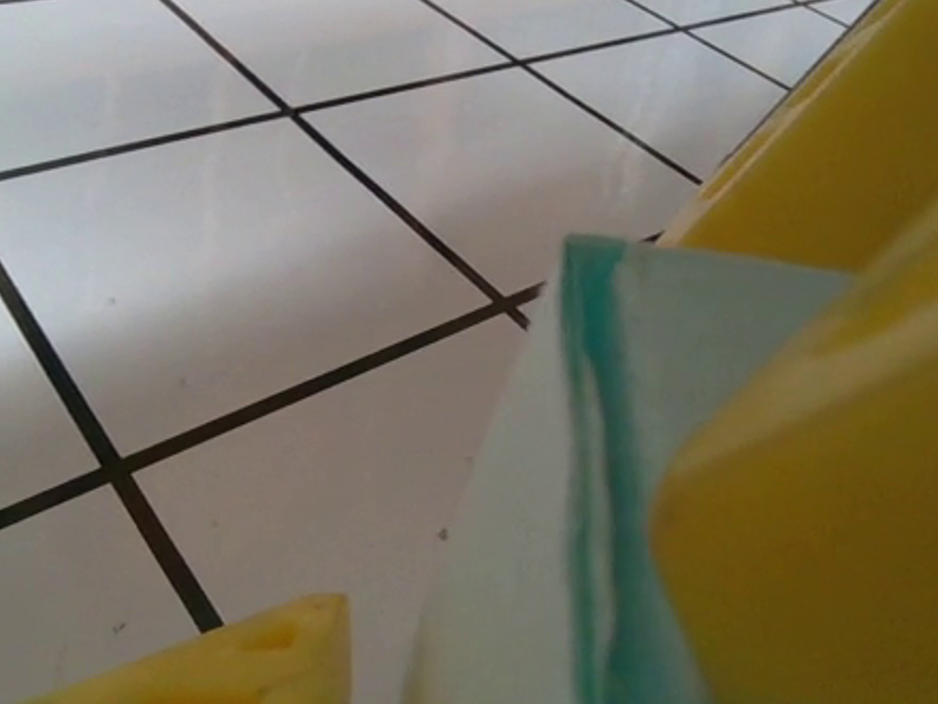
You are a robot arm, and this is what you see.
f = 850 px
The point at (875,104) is 4.0 in above the work surface.
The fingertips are 1.8 in off the work surface.
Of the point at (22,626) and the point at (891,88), the point at (22,626) is lower.
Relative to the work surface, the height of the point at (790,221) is 3.6 in.
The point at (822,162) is 3.8 in above the work surface.
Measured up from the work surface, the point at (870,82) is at 4.1 in.
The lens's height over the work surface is 5.2 in.
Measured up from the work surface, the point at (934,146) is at 3.9 in.
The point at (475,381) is 0.0 in above the work surface.
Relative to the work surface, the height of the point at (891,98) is 4.0 in.
